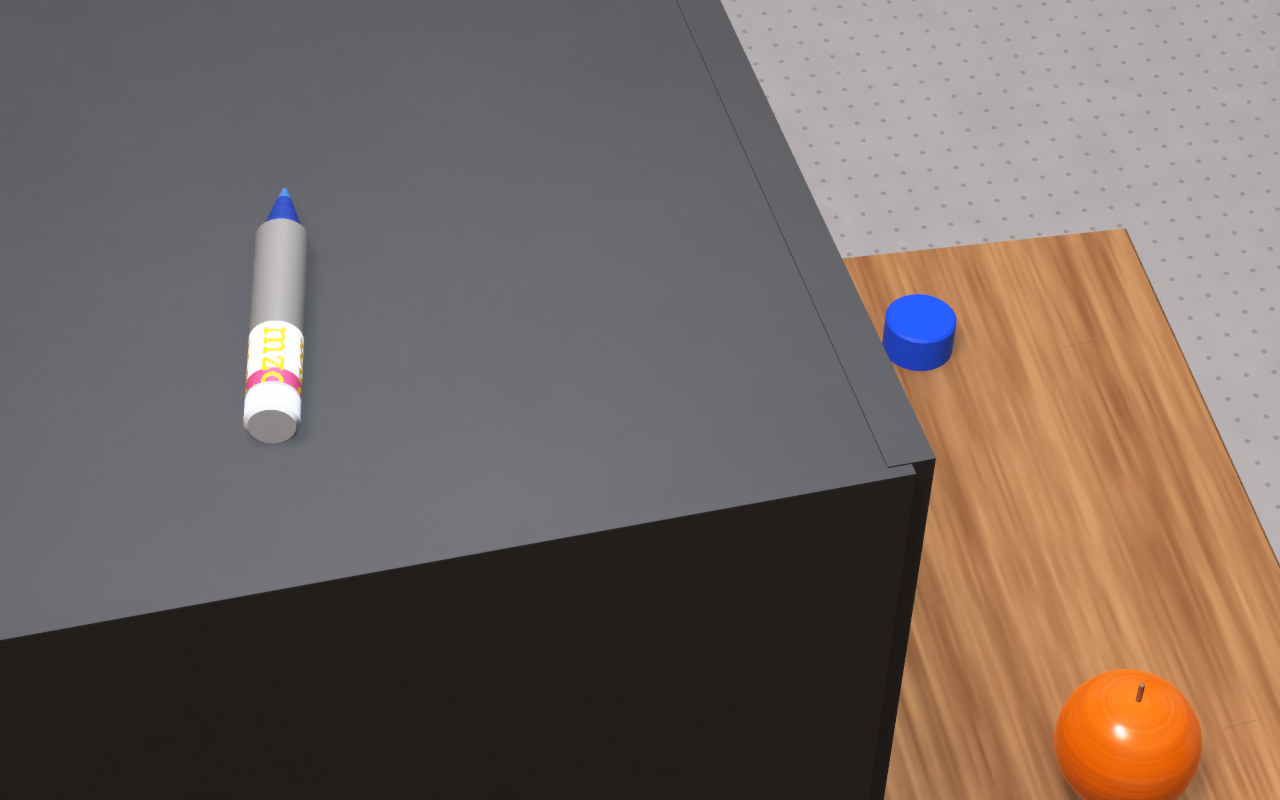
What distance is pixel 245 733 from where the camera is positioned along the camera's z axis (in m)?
0.708

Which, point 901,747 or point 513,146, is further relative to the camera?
point 901,747

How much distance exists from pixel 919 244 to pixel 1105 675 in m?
1.696

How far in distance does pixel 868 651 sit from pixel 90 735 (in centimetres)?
20.7

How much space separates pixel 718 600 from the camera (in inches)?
28.37

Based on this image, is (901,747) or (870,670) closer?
(870,670)

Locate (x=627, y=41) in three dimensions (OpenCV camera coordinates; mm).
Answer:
(-4, -106, 825)

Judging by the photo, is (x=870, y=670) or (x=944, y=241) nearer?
(x=870, y=670)

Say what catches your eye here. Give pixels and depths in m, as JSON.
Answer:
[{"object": "marker", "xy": [277, 326], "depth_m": 0.716}]

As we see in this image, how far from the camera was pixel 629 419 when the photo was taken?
716mm

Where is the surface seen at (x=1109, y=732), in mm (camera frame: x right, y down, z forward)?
(194, 138, 1160)

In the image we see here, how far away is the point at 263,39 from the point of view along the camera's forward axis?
2.693 ft

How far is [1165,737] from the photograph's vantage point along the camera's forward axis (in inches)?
45.64

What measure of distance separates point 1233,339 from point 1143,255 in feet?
0.464

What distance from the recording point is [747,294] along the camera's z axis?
2.462 feet

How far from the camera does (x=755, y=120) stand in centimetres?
80.1

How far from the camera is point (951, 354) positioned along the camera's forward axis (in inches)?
54.64

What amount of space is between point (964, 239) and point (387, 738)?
2.189m
